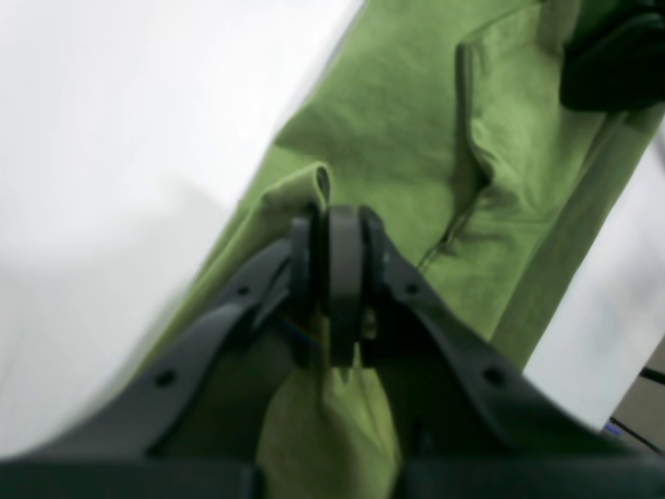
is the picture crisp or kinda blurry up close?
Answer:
kinda blurry up close
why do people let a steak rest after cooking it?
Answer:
resting lets the juices settle so less runs out when you cut it.
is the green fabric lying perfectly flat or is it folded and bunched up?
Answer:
folded and bunched up
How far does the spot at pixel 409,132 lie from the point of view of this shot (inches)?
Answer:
6.8
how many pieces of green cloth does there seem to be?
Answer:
looks like one
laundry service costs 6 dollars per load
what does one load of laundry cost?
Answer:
6 dollars
